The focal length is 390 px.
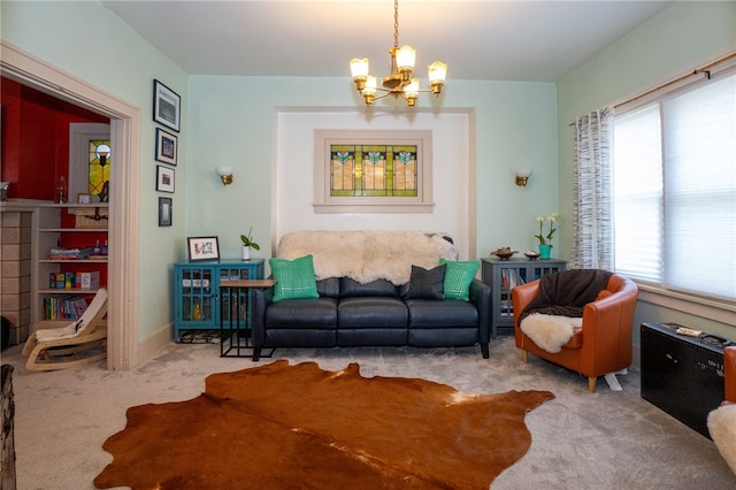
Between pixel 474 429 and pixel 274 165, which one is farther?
pixel 274 165

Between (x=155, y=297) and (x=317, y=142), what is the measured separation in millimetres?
2479

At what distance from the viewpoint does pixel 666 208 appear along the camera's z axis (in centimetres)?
308

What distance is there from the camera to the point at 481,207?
15.0ft

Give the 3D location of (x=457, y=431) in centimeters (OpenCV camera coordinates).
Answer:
(52, 109, 224)

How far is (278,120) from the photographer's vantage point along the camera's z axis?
4746mm

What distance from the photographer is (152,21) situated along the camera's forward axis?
327 cm

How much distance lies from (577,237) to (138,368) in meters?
4.31

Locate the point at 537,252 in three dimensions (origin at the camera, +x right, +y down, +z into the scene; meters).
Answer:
(1.98, 0.09, 4.49)

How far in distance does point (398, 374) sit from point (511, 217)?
2.47 m

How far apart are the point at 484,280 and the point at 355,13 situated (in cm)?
299

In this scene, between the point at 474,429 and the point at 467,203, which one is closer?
the point at 474,429

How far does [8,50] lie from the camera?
7.23 feet

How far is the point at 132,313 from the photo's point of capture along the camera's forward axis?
3.40 meters

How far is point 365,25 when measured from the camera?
10.8 ft

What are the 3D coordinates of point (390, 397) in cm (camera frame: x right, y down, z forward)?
(16, 107, 270)

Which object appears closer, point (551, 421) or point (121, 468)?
point (121, 468)

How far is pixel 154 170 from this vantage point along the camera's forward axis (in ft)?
12.4

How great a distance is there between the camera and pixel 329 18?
319 cm

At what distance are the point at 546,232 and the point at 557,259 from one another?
368 millimetres

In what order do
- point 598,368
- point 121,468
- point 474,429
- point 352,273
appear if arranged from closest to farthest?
1. point 121,468
2. point 474,429
3. point 598,368
4. point 352,273

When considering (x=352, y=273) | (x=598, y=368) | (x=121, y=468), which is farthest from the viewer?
(x=352, y=273)

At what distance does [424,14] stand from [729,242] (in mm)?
2739
